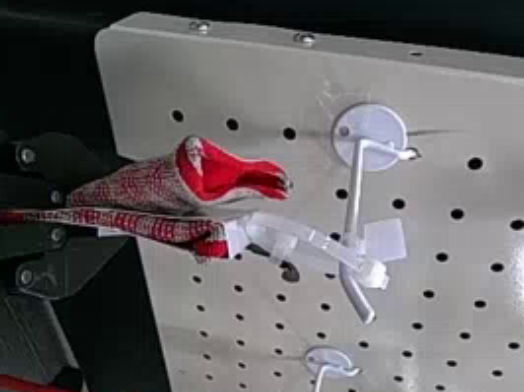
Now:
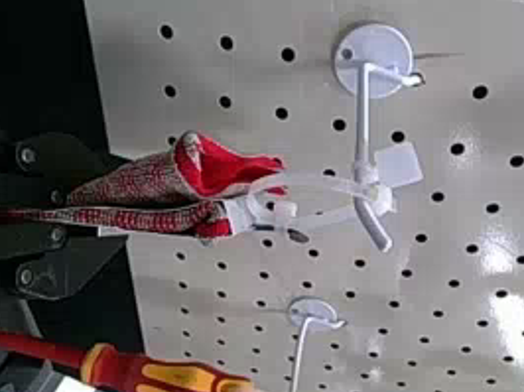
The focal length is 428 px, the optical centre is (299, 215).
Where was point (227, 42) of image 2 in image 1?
[233, 124]
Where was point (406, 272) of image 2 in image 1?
[417, 325]
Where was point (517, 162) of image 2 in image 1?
[517, 225]
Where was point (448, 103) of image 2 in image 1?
[444, 173]
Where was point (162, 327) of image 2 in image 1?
[186, 371]
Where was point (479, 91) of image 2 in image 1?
[474, 163]
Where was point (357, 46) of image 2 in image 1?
[354, 124]
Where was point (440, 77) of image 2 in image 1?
[435, 151]
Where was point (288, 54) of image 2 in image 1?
[289, 133]
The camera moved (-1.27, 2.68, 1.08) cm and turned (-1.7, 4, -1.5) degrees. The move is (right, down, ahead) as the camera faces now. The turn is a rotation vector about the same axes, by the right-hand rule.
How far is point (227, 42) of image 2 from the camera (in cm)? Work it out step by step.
Match in image 1: (233, 124)
Lens distortion: small
With the camera's turn undone = (233, 124) rotated by (1.7, -4, 1.5) degrees = (204, 107)
Disparity in y = 107 - 42 = 65 px
Pixels from centre = 107 - 215 = -108 px
Depth = (focal length * move down - pixels from centre * move ahead) / disparity = (428 * 2.68 - (-108) * 1.08) / 65 = (1147.04 - (-116.64)) / 65 = 1263.68 / 65 = 19.4 cm
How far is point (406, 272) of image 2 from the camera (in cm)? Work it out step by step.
Match in image 1: (417, 325)
Lens distortion: small
With the camera's turn undone = (417, 325) rotated by (1.7, -4, 1.5) degrees = (382, 312)
Disparity in y = 312 - 272 = 40 px
Pixels from centre = 312 - 215 = 97 px
Depth = (focal length * move down - pixels from centre * move ahead) / disparity = (428 * 2.68 - 97 * 1.08) / 40 = (1147.04 - 104.76) / 40 = 1042.28 / 40 = 26.1 cm
